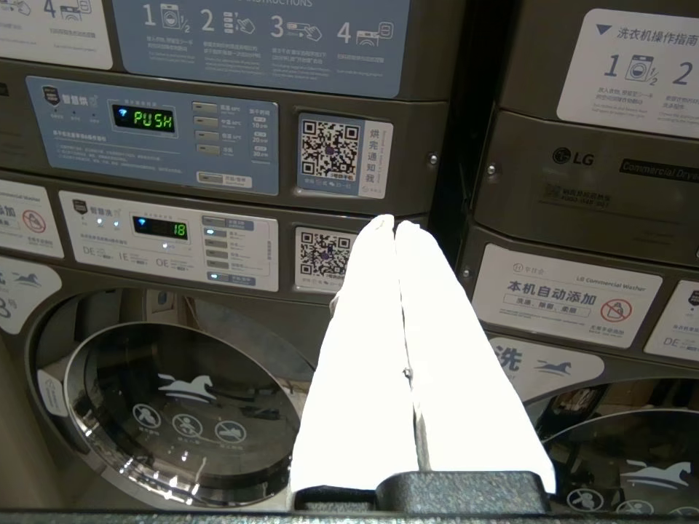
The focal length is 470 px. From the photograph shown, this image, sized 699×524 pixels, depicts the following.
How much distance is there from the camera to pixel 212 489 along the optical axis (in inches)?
34.95

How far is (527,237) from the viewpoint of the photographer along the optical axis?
52.7cm

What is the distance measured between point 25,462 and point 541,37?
117.2cm

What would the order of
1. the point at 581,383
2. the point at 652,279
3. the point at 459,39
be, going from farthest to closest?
1. the point at 581,383
2. the point at 652,279
3. the point at 459,39

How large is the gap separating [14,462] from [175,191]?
2.653ft

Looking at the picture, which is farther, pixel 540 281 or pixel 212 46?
pixel 540 281

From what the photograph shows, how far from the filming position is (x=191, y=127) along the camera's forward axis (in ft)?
1.692

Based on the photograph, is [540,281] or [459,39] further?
[540,281]

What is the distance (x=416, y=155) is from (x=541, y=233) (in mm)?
159

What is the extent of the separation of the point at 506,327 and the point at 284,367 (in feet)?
1.041

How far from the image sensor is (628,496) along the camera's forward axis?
28.72 inches

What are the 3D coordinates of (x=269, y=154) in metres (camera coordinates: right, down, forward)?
(-0.086, -0.116, 0.523)

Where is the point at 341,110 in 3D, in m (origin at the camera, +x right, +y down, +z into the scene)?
(-0.008, -0.154, 0.493)

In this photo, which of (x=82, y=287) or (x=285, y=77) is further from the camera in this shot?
(x=82, y=287)

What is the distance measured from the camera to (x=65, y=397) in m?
0.814

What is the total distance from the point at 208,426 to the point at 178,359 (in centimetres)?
14.8

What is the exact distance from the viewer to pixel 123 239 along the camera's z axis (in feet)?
1.987

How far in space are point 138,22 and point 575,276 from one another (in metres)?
0.525

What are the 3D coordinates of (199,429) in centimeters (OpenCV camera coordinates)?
(-25.4, 28.5, 81.4)

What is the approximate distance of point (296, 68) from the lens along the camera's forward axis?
1.556 ft

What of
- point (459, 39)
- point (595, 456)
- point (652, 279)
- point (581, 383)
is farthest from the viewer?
point (595, 456)

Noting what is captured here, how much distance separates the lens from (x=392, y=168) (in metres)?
0.522

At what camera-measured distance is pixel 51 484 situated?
1.025 m
